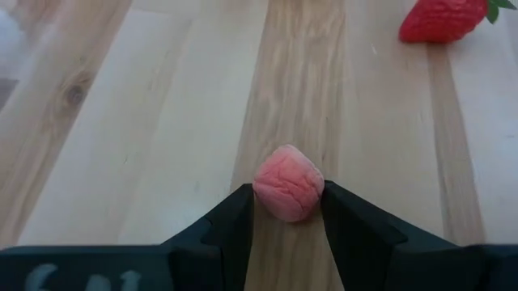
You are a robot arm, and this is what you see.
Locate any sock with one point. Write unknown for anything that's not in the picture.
unknown
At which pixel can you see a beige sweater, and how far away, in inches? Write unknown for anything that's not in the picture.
unknown
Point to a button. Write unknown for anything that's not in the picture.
unknown
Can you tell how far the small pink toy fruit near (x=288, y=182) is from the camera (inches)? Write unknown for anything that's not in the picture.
The z-distance from the camera to the small pink toy fruit near (x=288, y=182) is 4.0 in.
